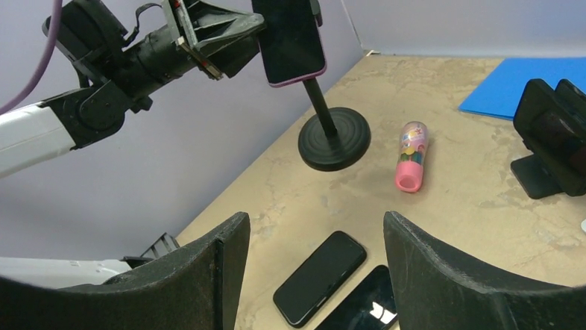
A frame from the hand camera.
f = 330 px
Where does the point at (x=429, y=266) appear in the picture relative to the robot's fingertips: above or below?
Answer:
below
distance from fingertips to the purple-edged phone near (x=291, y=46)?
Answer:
264 mm
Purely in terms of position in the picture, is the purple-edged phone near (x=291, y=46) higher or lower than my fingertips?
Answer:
higher
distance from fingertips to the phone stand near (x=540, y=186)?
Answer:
395 mm
